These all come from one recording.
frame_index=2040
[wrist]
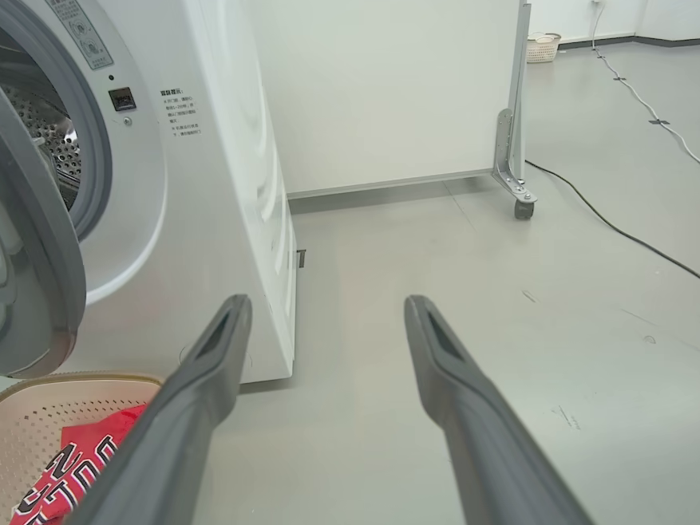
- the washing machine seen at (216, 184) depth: 423 millimeters
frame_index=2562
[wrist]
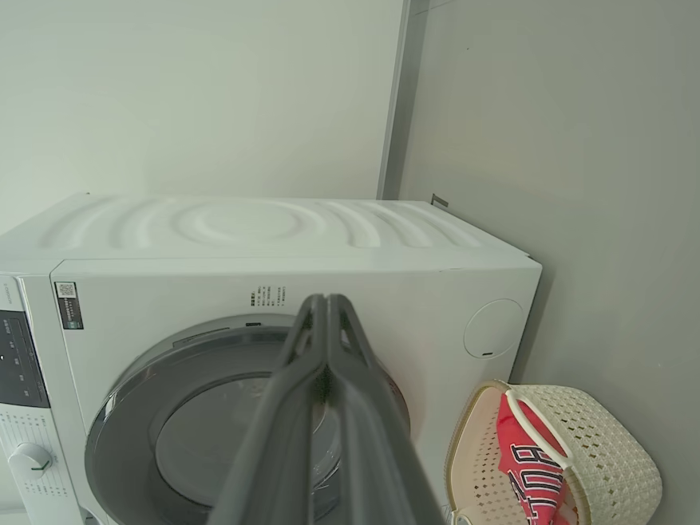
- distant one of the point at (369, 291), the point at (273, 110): the point at (273, 110)
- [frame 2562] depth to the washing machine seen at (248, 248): 546 millimeters
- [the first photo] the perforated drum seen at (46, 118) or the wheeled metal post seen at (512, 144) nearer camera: the perforated drum
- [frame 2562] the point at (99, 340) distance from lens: 455 millimeters
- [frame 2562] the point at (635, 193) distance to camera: 513 millimeters
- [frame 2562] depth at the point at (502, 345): 606 millimeters
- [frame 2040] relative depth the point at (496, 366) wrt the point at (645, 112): -948 millimeters
